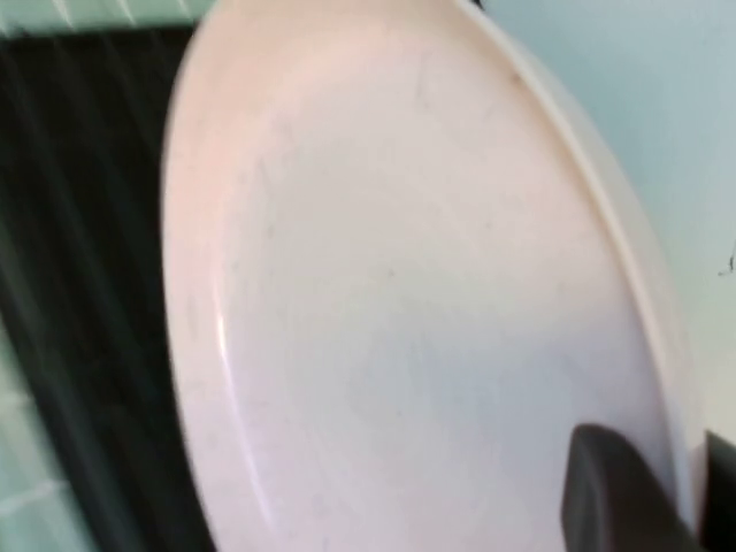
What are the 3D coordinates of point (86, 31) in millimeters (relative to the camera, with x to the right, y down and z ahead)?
(-170, -159, 440)

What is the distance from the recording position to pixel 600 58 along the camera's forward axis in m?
0.34

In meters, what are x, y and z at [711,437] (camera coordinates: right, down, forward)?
(0.054, 0.024, 0.108)

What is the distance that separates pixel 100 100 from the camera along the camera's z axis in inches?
16.73

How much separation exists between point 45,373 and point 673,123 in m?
0.33

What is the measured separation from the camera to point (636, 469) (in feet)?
0.31

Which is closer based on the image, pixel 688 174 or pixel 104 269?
pixel 688 174

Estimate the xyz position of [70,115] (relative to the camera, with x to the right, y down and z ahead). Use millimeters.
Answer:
(-170, -100, 413)

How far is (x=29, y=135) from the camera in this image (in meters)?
0.40

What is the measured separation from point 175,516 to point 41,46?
0.29 meters

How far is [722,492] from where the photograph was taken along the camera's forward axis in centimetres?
9.6

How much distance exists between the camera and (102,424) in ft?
1.20

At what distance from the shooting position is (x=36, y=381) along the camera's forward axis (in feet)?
1.20

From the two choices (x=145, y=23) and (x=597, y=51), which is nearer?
(x=597, y=51)

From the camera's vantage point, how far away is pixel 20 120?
1.306 ft

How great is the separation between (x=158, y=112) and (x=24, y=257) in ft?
0.41

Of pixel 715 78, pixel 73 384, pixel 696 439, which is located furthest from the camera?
pixel 73 384

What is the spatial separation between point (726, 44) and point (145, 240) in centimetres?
31.0

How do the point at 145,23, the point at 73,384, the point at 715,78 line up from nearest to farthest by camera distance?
the point at 715,78 → the point at 73,384 → the point at 145,23

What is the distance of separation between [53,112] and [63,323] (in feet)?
0.42

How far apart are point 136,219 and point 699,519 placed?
36.4 cm

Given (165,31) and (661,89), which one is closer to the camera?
(661,89)

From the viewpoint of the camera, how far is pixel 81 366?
37.1 cm
